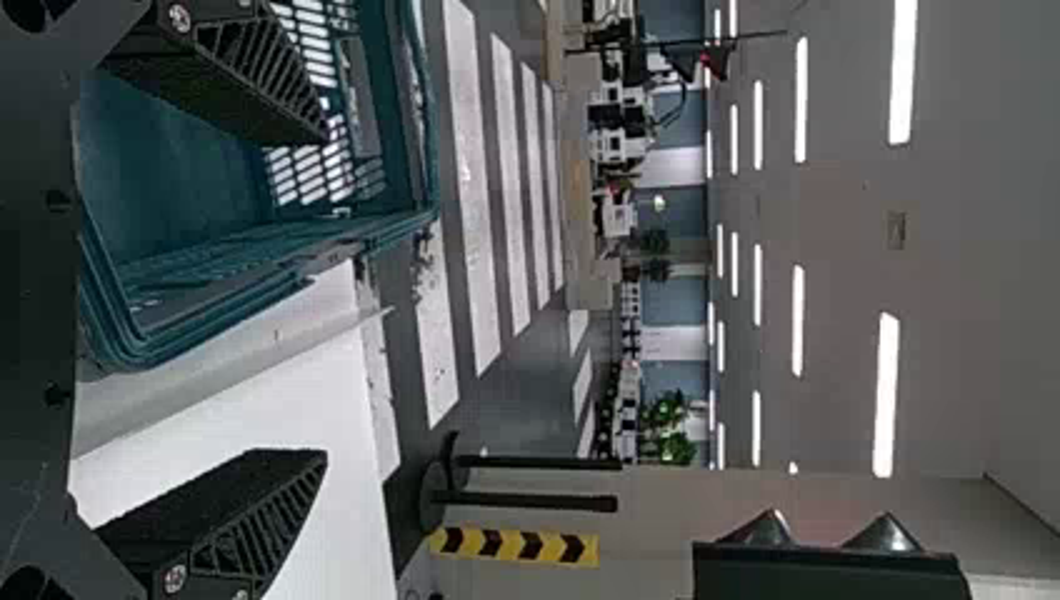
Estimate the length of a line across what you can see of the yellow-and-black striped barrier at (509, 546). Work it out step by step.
Actual size ≈ 79.1 cm
Opposite edges: (428, 541), (598, 552)
Size in pixels = sqrt((598 - 428)^2 + (552 - 541)^2) = 170 px
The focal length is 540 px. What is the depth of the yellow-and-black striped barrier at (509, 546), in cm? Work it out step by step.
Depth = focal length * actual size / size in pixels = 540 * 79.1 / 170 = 251.3 cm
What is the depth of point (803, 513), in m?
2.52
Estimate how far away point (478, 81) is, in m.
3.47
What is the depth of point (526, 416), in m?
4.46
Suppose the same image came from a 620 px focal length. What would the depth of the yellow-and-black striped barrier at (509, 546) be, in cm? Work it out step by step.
Depth = focal length * actual size / size in pixels = 620 * 79.1 / 170 = 288.5 cm
